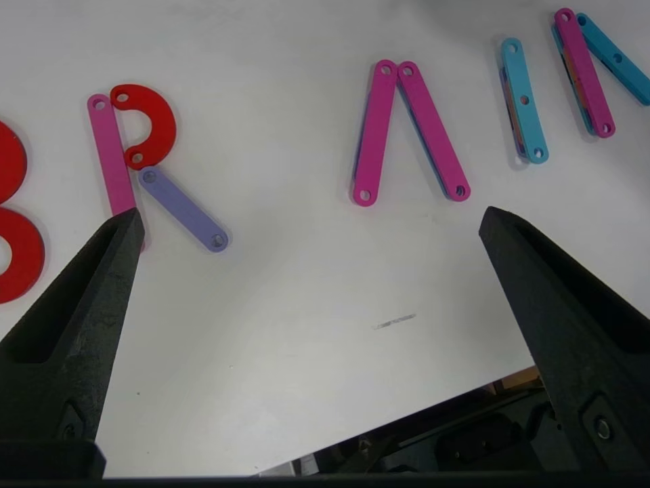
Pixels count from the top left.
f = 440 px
Input: Not the pixel distance, the real one: how far is the surface at (334, 140) from the surface at (579, 163)? (Unit: metres) Reply in plain English.
Output: Straight line: 0.237 meters.
Input: Which is nearer to the camera, would you say: the surface at (449, 290) or the surface at (249, 442)? Reply in plain English.
Output: The surface at (249, 442) is the nearer one.
Input: How far is the surface at (98, 72) from where the picture was taken? (Unit: metres) Reply in plain English.
Output: Roughly 0.331 meters.
Input: The surface at (187, 33) — depth? (Unit: metres) Reply in plain English.
Output: The depth is 0.354 meters.
Input: need distance the surface at (98, 72) to the surface at (187, 33)
(Unit: metres) Reply in plain English.
Output: Close to 0.080 meters.
Input: Find the distance between the surface at (260, 114) and the surface at (249, 442). (Unit: metres) Reply in plain English.
Output: Best guess: 0.260 meters.
